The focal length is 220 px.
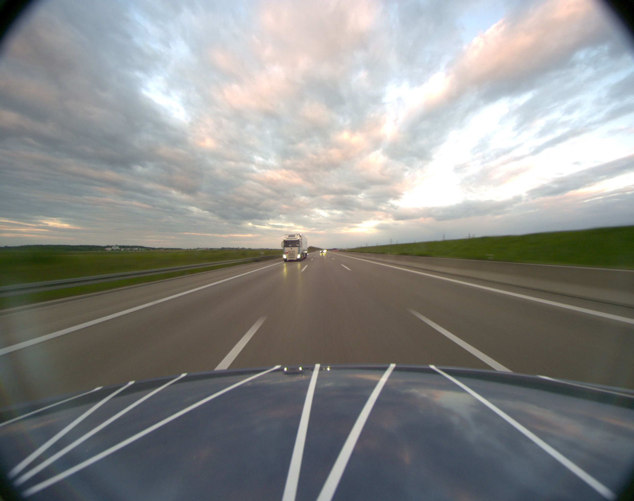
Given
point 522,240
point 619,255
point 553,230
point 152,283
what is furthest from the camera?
point 522,240

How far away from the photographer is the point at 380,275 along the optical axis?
13.2 m

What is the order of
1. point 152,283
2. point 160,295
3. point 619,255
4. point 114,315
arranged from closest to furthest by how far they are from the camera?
point 114,315
point 160,295
point 152,283
point 619,255

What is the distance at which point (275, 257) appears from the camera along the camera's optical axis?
4444 cm

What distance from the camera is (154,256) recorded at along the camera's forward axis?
16.7m

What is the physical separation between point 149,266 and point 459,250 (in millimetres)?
52590

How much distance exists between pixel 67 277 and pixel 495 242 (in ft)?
175

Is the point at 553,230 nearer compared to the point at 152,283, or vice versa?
the point at 152,283

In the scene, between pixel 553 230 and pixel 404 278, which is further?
pixel 553 230

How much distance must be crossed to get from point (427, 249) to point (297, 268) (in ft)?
175

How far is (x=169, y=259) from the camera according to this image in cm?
1780

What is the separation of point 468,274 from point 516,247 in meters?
33.6

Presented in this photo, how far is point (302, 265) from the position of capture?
23.8m

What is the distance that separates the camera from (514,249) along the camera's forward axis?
3429 cm

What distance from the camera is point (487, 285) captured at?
29.5ft

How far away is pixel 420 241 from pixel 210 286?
75939 mm

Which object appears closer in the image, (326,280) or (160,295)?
(160,295)

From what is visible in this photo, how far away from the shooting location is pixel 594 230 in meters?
27.1

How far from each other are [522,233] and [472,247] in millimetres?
7890

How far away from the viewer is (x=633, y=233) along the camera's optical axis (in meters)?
23.2

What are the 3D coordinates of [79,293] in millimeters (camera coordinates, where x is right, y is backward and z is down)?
(-9107, -8497, 1539)

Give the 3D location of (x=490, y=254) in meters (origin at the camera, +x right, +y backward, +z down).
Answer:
(29.25, -37.85, 0.19)

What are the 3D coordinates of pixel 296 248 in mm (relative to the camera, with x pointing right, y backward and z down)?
(-2997, -30771, -621)
